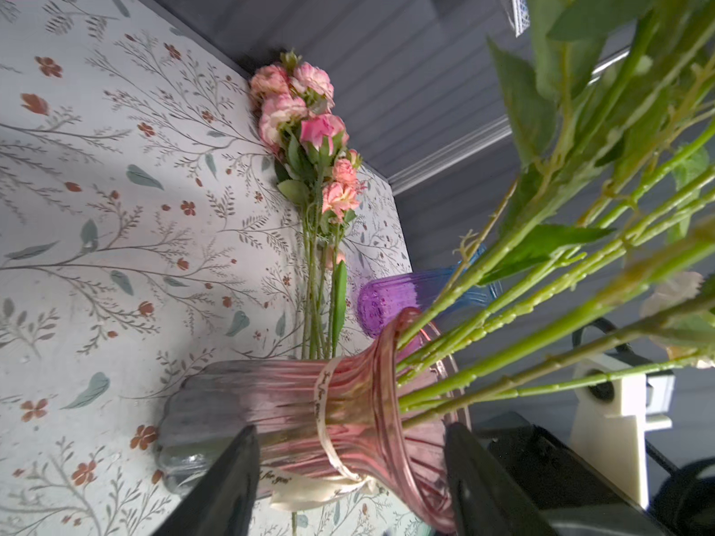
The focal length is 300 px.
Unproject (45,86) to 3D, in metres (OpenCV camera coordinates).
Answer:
(-0.253, -0.137, 0.239)

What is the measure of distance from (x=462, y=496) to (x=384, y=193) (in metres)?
0.770

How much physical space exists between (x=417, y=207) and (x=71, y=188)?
0.785m

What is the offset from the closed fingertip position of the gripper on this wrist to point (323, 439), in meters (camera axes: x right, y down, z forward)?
(-0.016, 0.033, 0.063)

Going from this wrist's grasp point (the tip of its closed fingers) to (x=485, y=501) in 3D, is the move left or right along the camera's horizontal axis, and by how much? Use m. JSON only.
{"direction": "right", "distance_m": 0.031}

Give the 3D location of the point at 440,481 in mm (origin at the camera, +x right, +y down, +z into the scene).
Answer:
(40, 96, 146)

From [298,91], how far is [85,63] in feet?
0.835

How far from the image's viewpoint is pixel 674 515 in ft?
0.710

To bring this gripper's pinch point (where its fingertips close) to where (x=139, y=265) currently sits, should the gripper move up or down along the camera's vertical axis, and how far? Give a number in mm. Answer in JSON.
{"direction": "up", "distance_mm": 53}

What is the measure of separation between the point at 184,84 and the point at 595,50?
16.14 inches

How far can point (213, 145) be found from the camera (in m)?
0.368

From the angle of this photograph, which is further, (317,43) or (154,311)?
(317,43)

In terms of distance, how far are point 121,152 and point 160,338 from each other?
165mm

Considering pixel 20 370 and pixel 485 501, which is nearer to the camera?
pixel 485 501

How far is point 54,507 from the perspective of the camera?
0.179m

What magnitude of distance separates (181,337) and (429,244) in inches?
27.98

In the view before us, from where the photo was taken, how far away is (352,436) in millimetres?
147

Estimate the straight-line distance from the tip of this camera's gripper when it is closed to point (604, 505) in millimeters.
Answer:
192

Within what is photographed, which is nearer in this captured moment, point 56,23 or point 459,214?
point 56,23

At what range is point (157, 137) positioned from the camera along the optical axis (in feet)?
1.007

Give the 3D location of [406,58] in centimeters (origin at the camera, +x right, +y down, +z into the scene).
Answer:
(8.9, -35.8, 55.1)

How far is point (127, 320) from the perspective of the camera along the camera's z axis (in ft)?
0.782

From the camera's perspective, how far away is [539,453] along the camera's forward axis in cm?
24.7

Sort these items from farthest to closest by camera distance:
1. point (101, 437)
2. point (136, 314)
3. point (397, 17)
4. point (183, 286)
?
point (397, 17), point (183, 286), point (136, 314), point (101, 437)

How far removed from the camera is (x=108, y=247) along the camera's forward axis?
24.3cm

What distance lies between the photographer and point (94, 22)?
28.8cm

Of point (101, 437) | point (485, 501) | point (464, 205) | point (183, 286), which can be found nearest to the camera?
point (485, 501)
